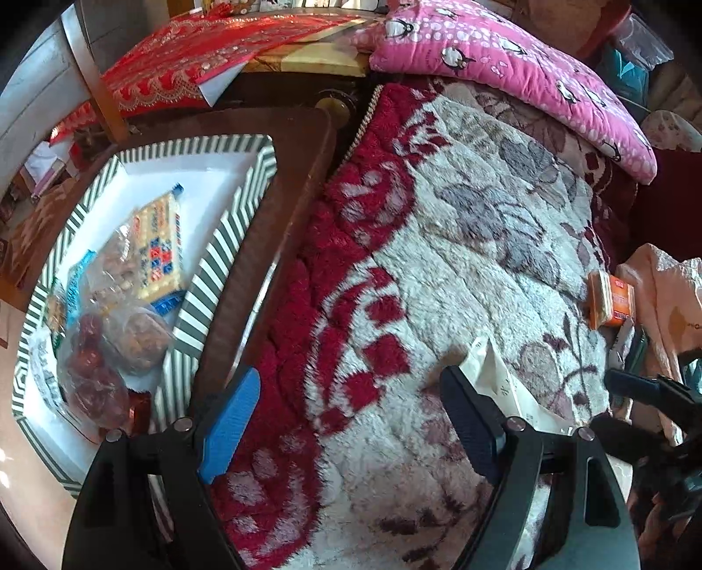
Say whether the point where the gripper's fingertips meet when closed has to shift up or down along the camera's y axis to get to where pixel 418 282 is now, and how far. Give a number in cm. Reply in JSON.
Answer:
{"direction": "up", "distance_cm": 4.4}

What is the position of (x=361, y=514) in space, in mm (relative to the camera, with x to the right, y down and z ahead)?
(7, 144, 134)

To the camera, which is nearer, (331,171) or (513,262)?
(513,262)

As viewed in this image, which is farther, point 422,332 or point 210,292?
point 422,332

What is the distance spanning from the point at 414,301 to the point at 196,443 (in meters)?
0.166

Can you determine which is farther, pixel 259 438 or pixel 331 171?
pixel 331 171

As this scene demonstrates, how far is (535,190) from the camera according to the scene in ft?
0.881

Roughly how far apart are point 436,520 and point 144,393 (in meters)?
0.213

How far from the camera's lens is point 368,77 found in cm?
35.9

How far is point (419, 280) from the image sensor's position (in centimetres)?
20.2

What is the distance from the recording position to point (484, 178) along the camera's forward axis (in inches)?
10.20

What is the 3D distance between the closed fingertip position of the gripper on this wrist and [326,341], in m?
0.058

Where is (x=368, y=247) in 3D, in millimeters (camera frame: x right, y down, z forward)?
(15, -38, 214)

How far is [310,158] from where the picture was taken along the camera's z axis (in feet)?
0.772

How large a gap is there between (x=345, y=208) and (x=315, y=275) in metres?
0.068

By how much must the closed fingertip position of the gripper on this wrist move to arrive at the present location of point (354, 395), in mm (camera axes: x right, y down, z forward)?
(3, 31, 37)

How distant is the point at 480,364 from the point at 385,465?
0.314 feet

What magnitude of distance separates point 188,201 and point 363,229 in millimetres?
163

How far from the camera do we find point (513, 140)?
282 millimetres

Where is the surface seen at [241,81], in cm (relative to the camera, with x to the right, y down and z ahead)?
(-22.7, -44.5, 39.5)

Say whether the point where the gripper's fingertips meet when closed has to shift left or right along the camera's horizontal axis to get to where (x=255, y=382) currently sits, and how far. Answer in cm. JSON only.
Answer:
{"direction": "left", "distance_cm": 4.1}

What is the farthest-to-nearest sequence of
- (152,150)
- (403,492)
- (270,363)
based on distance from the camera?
(152,150) > (270,363) > (403,492)

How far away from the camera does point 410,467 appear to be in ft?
0.480

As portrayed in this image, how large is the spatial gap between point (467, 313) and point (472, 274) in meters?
0.035

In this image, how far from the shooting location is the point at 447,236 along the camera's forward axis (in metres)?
0.210

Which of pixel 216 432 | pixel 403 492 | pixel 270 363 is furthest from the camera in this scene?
pixel 270 363

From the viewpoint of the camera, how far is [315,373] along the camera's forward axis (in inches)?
6.89
